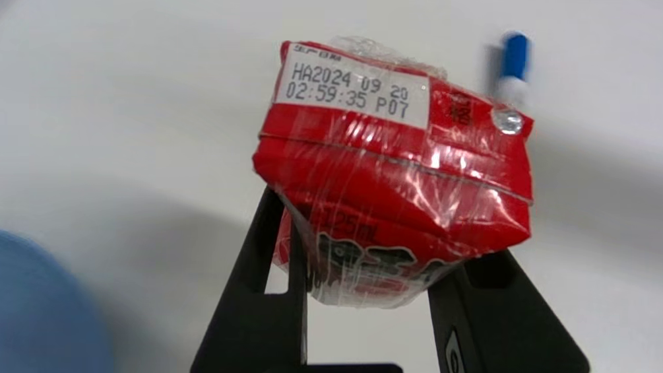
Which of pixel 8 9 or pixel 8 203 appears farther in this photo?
pixel 8 9

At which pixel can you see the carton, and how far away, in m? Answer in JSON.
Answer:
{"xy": [394, 159], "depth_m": 0.070}

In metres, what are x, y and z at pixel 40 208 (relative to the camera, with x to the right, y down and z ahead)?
(-0.183, 0.014, 0.265)

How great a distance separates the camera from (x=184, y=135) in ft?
0.926

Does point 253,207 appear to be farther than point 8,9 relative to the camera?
No

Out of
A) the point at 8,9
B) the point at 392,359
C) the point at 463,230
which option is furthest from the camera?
the point at 8,9

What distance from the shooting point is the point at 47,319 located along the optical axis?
234mm

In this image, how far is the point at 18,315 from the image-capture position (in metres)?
0.235

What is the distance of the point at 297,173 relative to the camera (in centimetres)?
7.1

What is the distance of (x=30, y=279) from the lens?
0.241m

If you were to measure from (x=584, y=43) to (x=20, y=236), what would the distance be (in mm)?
394

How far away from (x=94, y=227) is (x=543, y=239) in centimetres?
26.7

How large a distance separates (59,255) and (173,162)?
0.086 meters

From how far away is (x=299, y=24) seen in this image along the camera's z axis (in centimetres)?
31.7

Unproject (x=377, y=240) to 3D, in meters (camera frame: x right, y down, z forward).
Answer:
(0.008, 0.009, 0.071)

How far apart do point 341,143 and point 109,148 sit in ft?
0.850

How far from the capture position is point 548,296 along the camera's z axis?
0.231 meters

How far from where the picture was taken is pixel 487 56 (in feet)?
0.974
